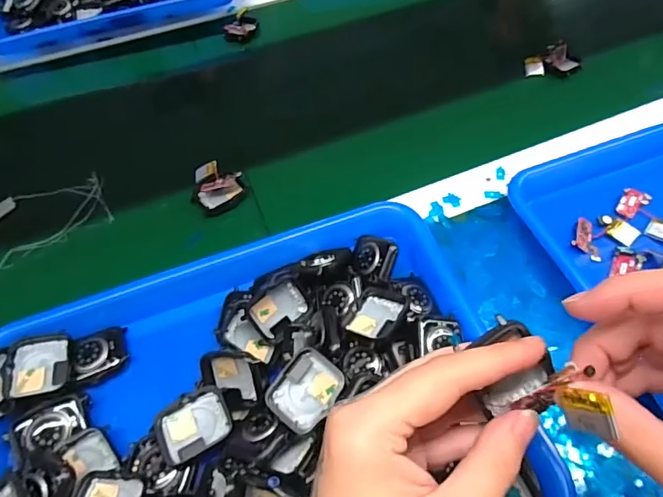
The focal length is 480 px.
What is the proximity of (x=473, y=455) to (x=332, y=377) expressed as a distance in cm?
12.2

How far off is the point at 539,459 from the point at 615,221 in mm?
208

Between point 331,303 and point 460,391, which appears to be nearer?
point 460,391

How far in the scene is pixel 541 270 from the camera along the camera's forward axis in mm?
372

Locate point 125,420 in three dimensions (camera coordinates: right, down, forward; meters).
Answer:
(-0.136, 0.114, 0.345)

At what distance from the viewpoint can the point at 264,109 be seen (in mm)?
1093

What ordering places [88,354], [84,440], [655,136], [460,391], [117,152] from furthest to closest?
[117,152] > [655,136] > [88,354] > [84,440] > [460,391]

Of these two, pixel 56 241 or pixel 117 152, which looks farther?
pixel 117 152

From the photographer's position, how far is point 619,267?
0.36 m

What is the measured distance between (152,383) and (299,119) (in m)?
0.87

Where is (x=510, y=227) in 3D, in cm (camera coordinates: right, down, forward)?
(15.5, -1.8, 39.9)

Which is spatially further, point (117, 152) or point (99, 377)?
point (117, 152)

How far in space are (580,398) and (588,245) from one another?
0.757 ft

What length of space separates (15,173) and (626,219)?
927 mm

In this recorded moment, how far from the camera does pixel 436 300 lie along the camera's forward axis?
35.6 centimetres

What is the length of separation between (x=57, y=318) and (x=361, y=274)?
8.63 inches

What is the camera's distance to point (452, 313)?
0.34 metres

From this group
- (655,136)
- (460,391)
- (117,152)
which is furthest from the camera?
(117,152)

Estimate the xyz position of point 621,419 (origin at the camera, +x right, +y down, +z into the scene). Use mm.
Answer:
(113, 66, 183)

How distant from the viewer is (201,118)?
3.388 ft

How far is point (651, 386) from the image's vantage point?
21.6 centimetres

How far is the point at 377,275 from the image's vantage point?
0.35 meters

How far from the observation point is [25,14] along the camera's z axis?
0.61m
